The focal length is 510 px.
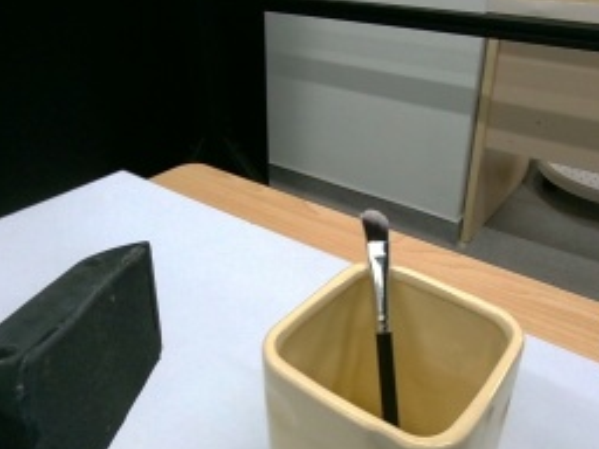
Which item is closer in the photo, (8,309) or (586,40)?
(8,309)

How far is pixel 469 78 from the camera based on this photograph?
132.3cm

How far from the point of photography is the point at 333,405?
0.534 ft

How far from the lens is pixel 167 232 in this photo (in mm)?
475

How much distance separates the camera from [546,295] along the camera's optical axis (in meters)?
0.404

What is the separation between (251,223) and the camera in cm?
52.6

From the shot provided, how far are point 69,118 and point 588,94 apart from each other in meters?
1.339

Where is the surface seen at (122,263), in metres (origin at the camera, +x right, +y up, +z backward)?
(-0.026, -0.006, -0.077)

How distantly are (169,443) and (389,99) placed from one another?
4.493 feet

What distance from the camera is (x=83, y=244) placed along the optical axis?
18.25 inches

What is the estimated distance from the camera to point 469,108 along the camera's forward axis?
1.357 metres

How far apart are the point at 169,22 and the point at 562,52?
1085mm

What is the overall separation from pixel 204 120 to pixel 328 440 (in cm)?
150.3

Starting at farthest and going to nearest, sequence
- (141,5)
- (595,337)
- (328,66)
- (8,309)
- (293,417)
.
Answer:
1. (328,66)
2. (141,5)
3. (8,309)
4. (595,337)
5. (293,417)

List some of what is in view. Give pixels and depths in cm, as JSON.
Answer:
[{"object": "brush", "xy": [377, 302], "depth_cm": 22.0}]

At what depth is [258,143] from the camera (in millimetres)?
1725

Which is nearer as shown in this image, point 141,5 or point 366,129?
point 141,5

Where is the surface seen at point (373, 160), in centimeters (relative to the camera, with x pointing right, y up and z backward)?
(24.2, 20.9, -164.5)
